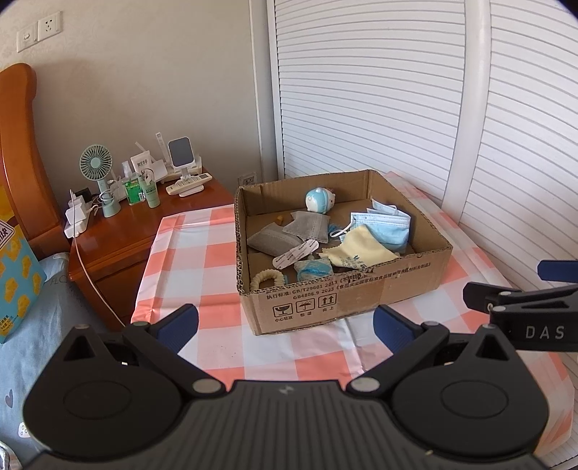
Less than 1.3 m from the camera: is that where the wooden nightstand at 119,235 is?
A) Yes
B) No
A)
I want the depth gap: how far behind the pale yellow cloth at 358,253 is the small blue-and-white plush toy at 320,200?
A) 0.011 m
B) 0.046 m
C) 0.095 m
D) 0.022 m
C)
Checking: how far is pixel 310,297 from my camera right now?
A) 0.531 m
B) 0.272 m
B)
dist the pale yellow cloth at 358,253 to the light blue pouch at 313,269?
A) 0.041 m
B) 0.067 m
C) 0.024 m
B)
is the open cardboard box at 361,293 behind the small fan at 96,166 depth-wise
A) Yes
B) No
B)
What's the additional depth of pixel 77,104 compared with the light blue pouch at 313,269?
A) 0.142 m
B) 0.255 m
C) 0.823 m
D) 0.458 m
B)
Looking at this photo, would you say the cream scrunchie at 267,276 is nearer to the camera than pixel 184,263?
A) No
B) Yes
B)
